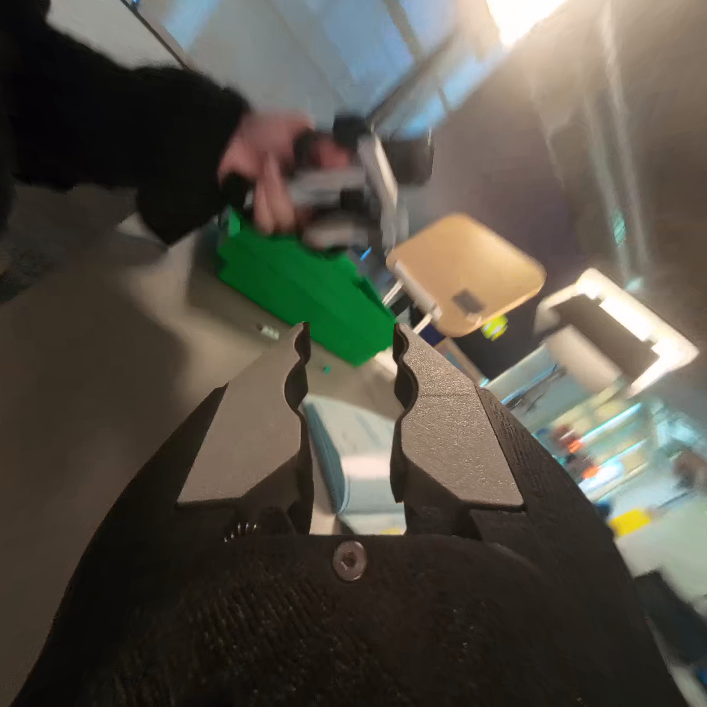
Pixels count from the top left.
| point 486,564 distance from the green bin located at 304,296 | 0.4 metres. |
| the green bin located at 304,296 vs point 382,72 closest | The green bin located at 304,296. |
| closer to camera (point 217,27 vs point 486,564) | Point 486,564. |
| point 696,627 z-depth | 2.0 metres. |
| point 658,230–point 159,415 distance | 4.2 metres. |
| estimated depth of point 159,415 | 0.2 metres. |
